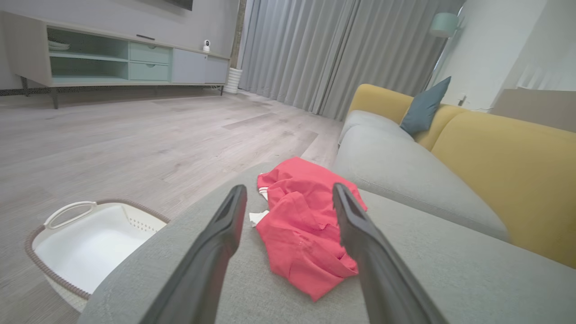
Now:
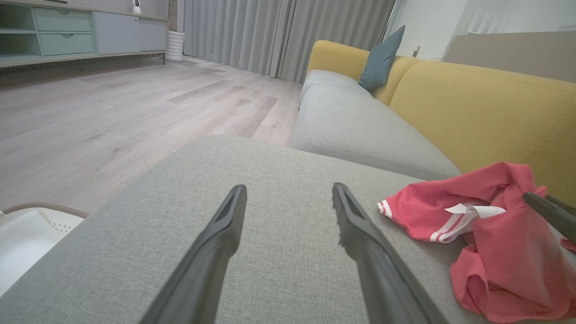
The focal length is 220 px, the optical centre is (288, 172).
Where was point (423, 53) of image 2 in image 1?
[469, 103]
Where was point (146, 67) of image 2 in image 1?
[206, 96]
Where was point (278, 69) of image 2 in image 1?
[320, 106]
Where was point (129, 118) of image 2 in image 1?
[190, 138]
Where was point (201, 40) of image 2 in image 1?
[255, 76]
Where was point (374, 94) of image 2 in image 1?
[416, 138]
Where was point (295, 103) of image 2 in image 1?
[335, 139]
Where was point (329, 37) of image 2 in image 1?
[373, 82]
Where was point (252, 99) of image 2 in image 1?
[295, 132]
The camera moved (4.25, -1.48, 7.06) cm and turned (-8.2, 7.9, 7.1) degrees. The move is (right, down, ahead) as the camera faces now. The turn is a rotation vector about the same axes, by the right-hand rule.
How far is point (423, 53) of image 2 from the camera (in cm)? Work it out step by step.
Same point in image 1: (469, 103)
Lens distortion: too large to triangulate
Depth ≈ 193.9 cm
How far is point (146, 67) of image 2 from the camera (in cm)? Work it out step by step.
Same point in image 1: (206, 96)
Lens distortion: small
Without the rotation = (206, 96) rotated by (8.2, -7.9, -7.1) degrees = (150, 66)
Disparity in x = 150 - 146 = 4 px, too small to triangulate
Depth ≈ 237.4 cm
